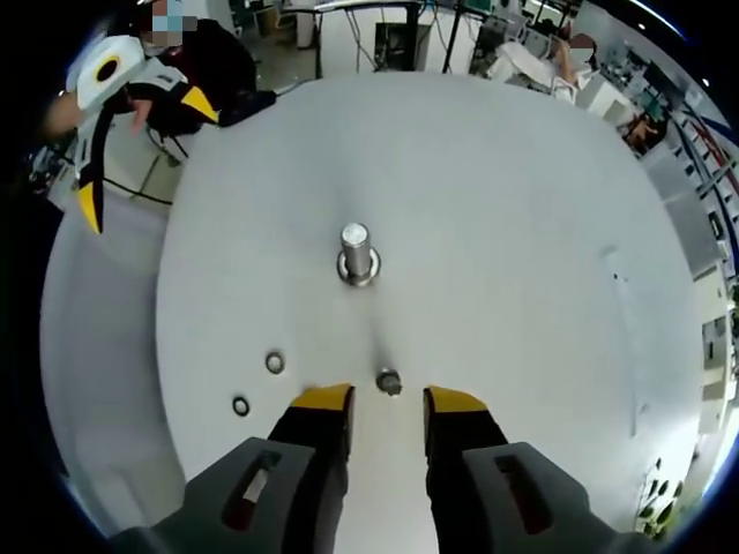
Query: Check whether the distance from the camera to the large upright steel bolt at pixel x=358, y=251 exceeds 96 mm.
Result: Yep.
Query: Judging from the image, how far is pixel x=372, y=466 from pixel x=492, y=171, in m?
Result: roughly 0.343 m
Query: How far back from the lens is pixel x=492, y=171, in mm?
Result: Approximately 262 mm.
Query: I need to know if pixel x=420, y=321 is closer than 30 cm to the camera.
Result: Yep.
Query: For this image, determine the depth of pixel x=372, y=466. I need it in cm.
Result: Approximately 16.1 cm.
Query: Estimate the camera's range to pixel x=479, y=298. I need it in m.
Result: Its depth is about 0.209 m.
